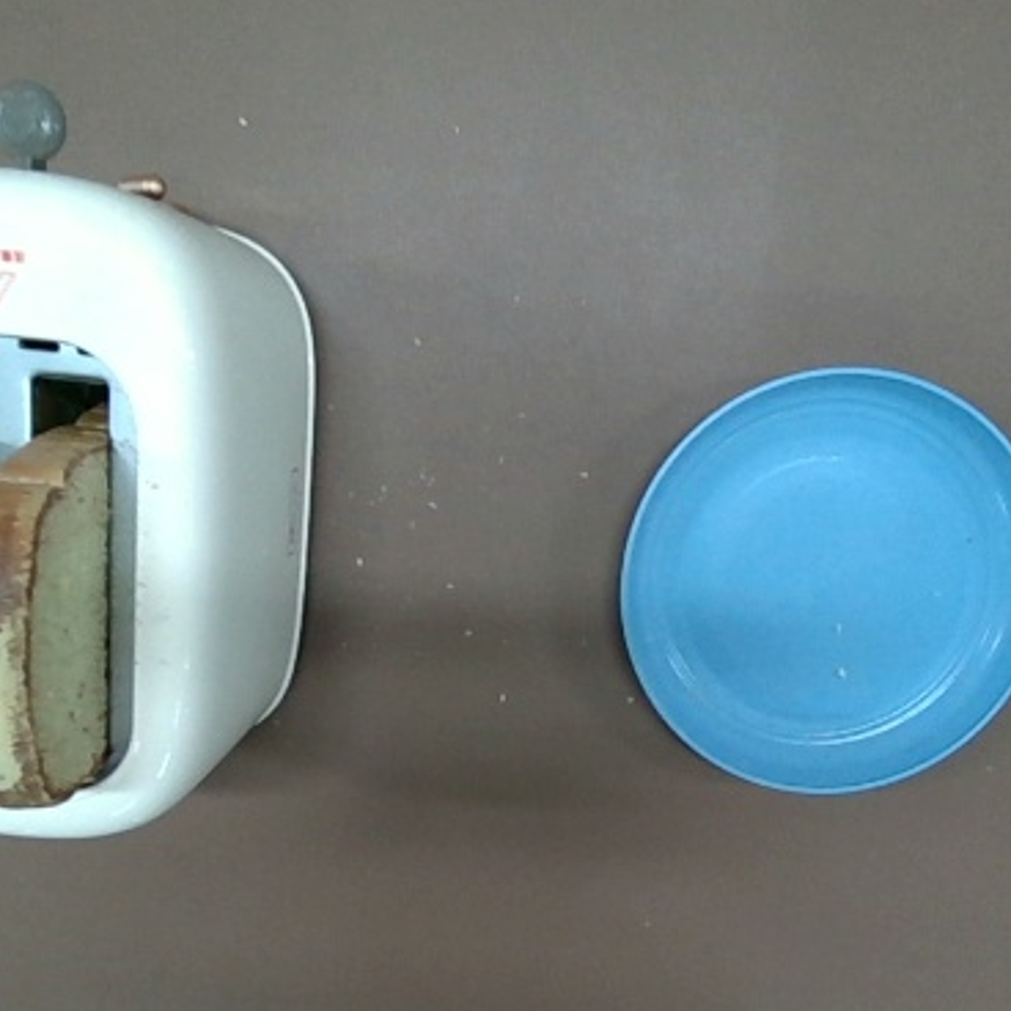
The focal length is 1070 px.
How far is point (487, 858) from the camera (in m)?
0.55
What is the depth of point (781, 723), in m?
0.52
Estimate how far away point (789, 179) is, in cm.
46.9
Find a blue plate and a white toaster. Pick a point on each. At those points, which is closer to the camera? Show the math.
Blue plate: pixel (839, 575), depth ≈ 50.5 cm
White toaster: pixel (221, 451), depth ≈ 35.6 cm
Compare the depths: 35.6 < 50.5
Closer: white toaster
